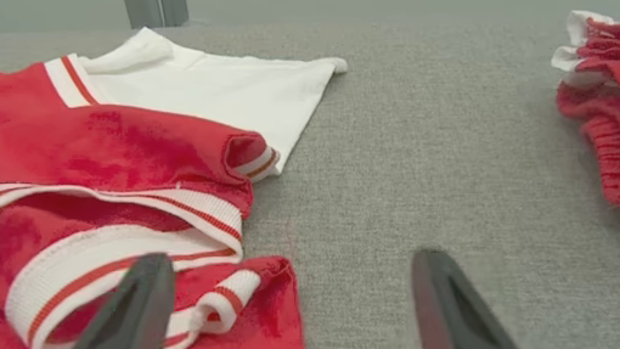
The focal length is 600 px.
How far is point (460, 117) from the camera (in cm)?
27.6
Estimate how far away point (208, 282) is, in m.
0.18
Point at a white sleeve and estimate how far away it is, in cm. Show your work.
Location: (257, 94)
Edge pixels: (77, 80), (310, 115)
Apparent size = √((310 - 77)² + (115 - 80)²) = 236 px
Actual size ≈ 11.7 cm
Distance from the camera = focal length · actual size / apparent size = 600 · 11.7 / 236 = 29.7 cm
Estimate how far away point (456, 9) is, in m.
0.70
